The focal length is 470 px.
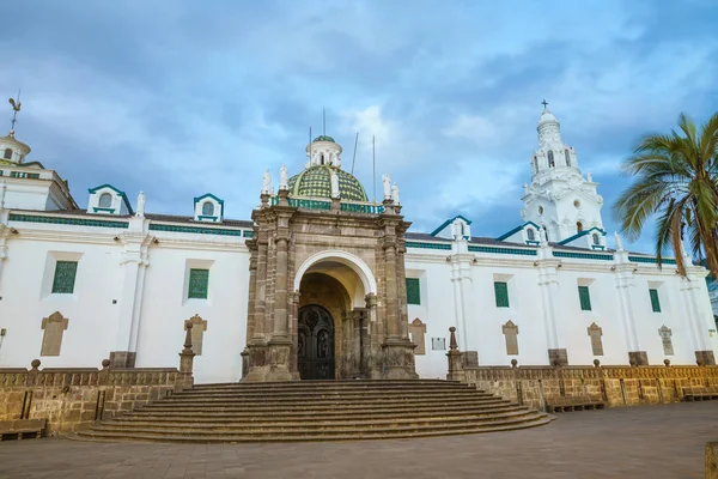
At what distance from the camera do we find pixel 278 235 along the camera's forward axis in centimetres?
2034

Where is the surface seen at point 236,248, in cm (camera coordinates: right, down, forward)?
(-665, 49, 2556)

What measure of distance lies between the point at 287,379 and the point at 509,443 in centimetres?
927

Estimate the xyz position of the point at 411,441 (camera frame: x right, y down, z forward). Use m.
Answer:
(1.36, 5.28, 12.36)

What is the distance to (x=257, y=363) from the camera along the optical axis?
1888cm

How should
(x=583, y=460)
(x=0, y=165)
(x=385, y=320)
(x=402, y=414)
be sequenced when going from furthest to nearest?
(x=0, y=165)
(x=385, y=320)
(x=402, y=414)
(x=583, y=460)

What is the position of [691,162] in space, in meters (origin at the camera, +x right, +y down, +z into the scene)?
(10.69, -2.48, 15.18)

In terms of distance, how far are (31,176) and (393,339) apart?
23.1 meters

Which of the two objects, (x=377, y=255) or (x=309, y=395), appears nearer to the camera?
(x=309, y=395)

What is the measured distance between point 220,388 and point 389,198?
1120cm

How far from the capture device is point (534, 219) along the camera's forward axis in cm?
4591

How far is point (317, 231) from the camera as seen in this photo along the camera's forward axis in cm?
2123

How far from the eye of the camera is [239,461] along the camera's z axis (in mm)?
9500

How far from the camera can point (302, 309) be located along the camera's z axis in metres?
25.2

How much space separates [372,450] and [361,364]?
1234 cm

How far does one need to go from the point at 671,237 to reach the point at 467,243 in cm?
1353

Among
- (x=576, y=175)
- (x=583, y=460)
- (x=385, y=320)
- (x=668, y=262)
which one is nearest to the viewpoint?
(x=583, y=460)

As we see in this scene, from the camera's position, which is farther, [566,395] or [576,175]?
[576,175]

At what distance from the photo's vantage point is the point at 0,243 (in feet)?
73.2

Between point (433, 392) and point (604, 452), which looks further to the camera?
point (433, 392)

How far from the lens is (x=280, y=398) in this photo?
50.6 feet

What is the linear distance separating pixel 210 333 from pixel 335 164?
13.1 meters

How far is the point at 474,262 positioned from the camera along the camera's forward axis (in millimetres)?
28875
